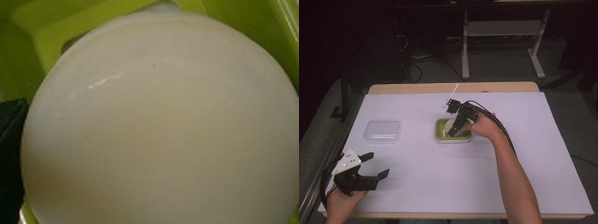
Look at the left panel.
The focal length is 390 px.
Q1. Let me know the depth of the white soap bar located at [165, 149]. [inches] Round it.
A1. 3

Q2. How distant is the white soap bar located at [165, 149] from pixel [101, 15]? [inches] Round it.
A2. 3

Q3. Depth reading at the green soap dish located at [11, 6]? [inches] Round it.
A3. 5

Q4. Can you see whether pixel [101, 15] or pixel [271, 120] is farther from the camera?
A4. pixel [101, 15]

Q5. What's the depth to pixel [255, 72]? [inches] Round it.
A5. 3

